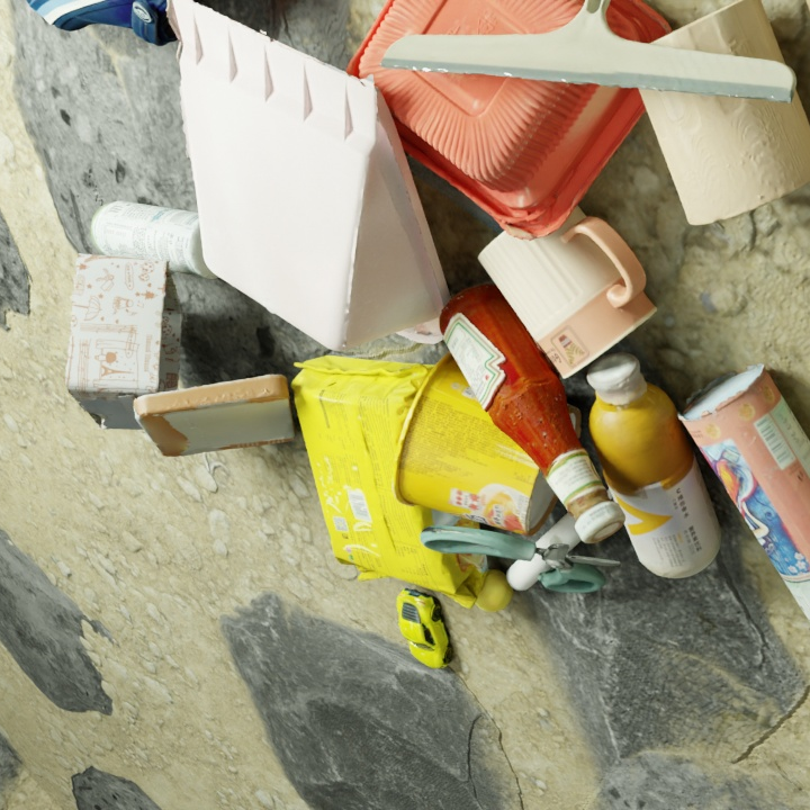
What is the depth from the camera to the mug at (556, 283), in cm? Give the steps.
Opposite edges: (502, 233), (593, 361)
True span across the line of sight ≈ 10.8 cm
Apparent span = √((593 - 502)² + (361 - 233)²) = 157 px
Focal length ≈ 1030 px
Distance from the camera = focal length · true span / apparent span = 1030 · 10.8 / 157 = 70.9 cm
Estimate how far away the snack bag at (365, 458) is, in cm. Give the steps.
Opposite edges: (300, 364), (473, 605)
True span across the line of sight ≈ 27.4 cm
Apparent span = √((473 - 300)² + (605 - 364)²) = 297 px
Distance from the camera = focal length · true span / apparent span = 1030 · 27.4 / 297 = 95.0 cm
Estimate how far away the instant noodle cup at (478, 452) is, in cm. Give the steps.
Opposite edges: (418, 389), (535, 532)
True span across the line of sight ≈ 14.7 cm
Apparent span = √((535 - 418)² + (532 - 389)²) = 185 px
Distance from the camera = focal length · true span / apparent span = 1030 · 14.7 / 185 = 81.8 cm
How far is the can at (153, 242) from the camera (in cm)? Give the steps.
Opposite edges: (92, 218), (216, 277)
True span across the line of sight ≈ 12.9 cm
Apparent span = √((216 - 92)² + (277 - 218)²) = 137 px
Distance from the camera = focal length · true span / apparent span = 1030 · 12.9 / 137 = 97.0 cm
